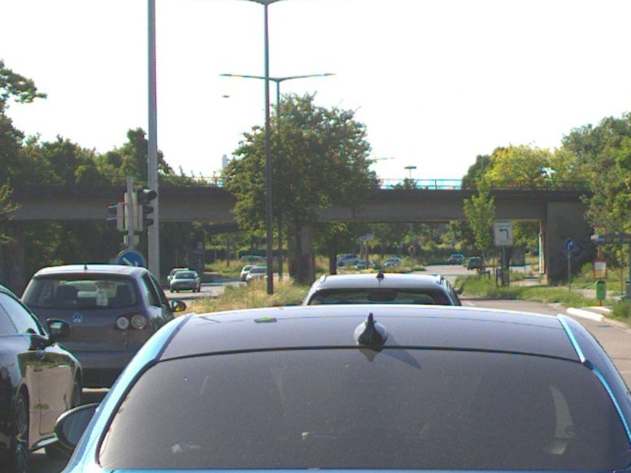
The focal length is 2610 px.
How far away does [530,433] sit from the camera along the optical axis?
5733mm

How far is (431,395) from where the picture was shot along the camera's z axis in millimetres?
5873

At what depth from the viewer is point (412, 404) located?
5.86 m

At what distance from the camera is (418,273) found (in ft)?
71.5

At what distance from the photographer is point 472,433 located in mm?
5769

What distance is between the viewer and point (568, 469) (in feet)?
18.8

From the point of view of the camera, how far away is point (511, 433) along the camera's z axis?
5759 millimetres

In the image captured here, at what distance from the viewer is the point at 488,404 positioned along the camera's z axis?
19.4 feet

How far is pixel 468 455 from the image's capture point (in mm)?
5441
